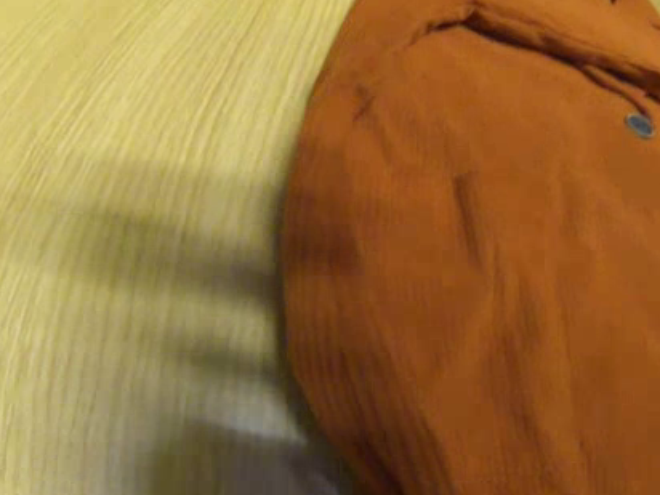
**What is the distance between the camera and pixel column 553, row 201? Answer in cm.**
~21.2 cm

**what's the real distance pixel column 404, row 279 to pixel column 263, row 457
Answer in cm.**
~7.9 cm

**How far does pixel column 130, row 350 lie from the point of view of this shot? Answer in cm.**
~14.8 cm

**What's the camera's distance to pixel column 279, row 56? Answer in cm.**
~22.8 cm

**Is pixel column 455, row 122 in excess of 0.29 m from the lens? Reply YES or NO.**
NO

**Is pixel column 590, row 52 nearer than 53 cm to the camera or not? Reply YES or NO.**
YES

